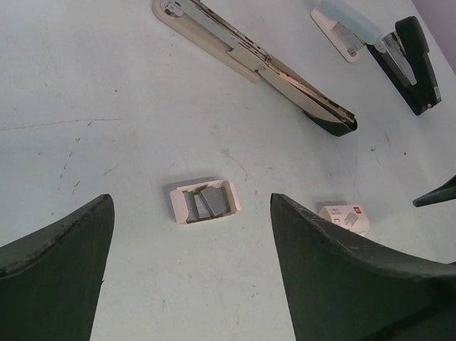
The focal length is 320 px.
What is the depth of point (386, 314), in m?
0.06
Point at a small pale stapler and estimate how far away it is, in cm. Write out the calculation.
Pixel: (181, 10)
Edges: (246, 77), (265, 51)
Size in pixels = √((265 − 246)² + (77 − 51)²) = 32 px
True size ≈ 3.8 cm
Distance from the camera = focal length × true size / size in pixels = 320 × 3.8 / 32 = 38.0 cm
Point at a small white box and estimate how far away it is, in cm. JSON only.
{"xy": [345, 215], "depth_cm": 34.4}
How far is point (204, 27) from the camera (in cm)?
37.5
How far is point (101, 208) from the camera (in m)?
0.13
